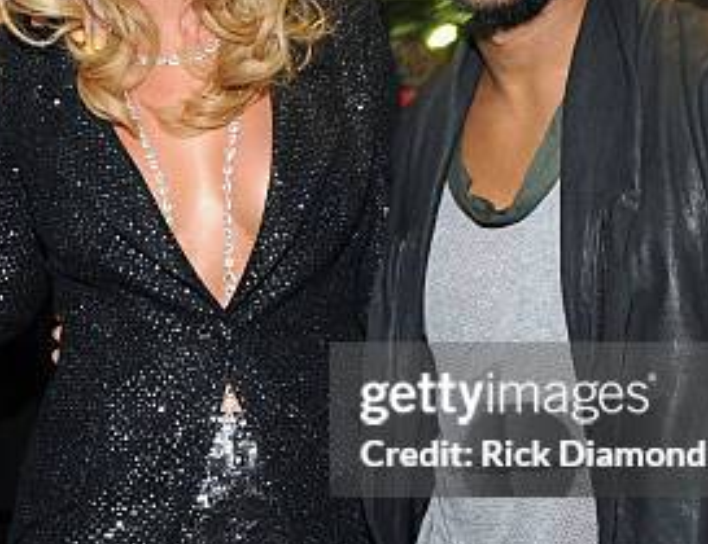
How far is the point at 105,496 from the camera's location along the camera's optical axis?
258 centimetres

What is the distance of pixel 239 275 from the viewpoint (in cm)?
263

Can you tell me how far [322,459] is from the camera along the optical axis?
2.64 m

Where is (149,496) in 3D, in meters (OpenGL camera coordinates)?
(-0.27, -0.29, -2.58)

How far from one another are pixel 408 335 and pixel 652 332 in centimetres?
33

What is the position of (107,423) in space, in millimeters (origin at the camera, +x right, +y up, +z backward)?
(-322, -199, -2592)

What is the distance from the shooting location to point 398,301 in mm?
2368

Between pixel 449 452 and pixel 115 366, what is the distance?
1.64 feet

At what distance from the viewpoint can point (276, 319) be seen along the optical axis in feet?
8.62

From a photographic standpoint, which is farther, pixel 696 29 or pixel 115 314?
pixel 115 314

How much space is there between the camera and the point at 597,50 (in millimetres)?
2251

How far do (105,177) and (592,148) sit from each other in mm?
722

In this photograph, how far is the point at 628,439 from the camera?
2.15 m

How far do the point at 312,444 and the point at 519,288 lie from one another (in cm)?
51

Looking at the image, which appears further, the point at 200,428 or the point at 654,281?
the point at 200,428

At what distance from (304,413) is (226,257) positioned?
0.76 ft

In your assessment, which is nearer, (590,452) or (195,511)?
(590,452)

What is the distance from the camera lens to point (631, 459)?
215 cm

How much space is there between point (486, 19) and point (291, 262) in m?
0.49

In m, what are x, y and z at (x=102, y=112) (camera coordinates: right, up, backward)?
(-0.34, 0.21, -2.66)

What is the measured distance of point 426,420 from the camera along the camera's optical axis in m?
2.42
